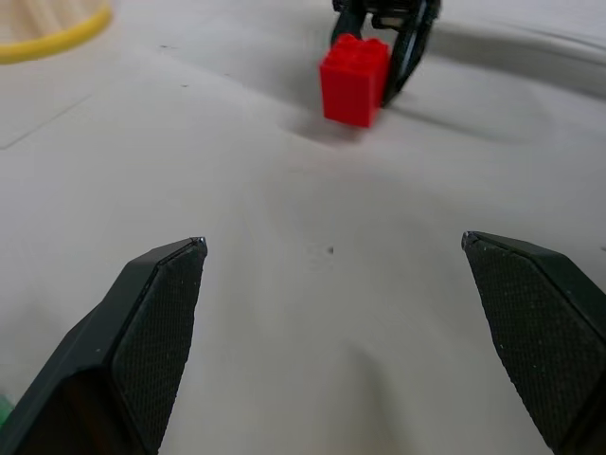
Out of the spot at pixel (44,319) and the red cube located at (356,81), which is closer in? Should be the spot at pixel (44,319).
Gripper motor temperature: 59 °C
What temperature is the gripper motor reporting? 59 °C
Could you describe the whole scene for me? A pale, slightly marked surface fills most of the view, with two dark textured gripper jaws reaching in from the lower left and right. Near the top, a red block sits against a black object that looks like another gripper. Part of something with a yellow rim shows in the upper left corner, and a bit of green peeks in at the lower left.
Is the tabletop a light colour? Yes, the tabletop is a whitish grey.
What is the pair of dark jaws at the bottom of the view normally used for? Gripping and picking up objects
